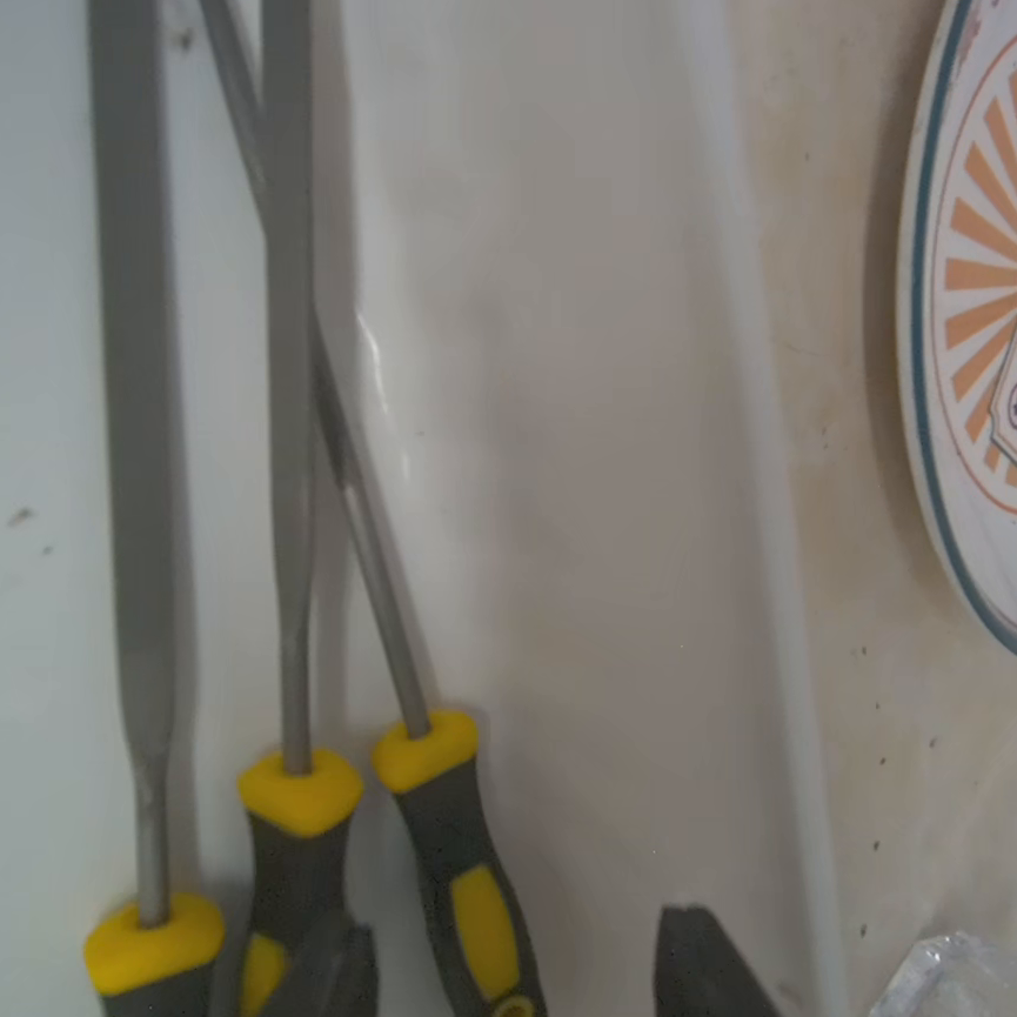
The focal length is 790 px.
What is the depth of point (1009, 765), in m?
0.24
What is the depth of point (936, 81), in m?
0.16
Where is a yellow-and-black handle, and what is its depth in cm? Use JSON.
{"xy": [479, 934], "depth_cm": 12.3}
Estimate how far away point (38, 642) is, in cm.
9.9
